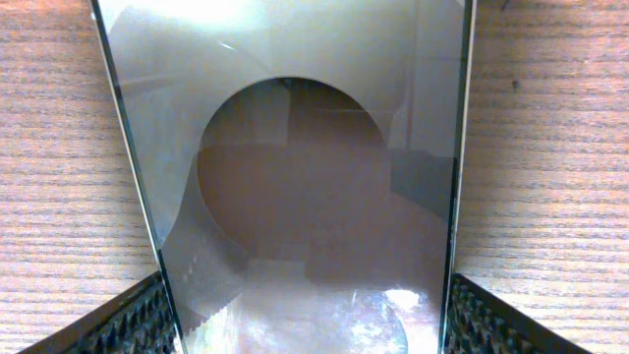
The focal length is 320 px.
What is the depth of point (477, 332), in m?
0.076
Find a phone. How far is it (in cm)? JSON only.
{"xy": [291, 98], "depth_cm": 7.7}
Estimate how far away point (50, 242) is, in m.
0.093
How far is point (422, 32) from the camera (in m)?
0.072
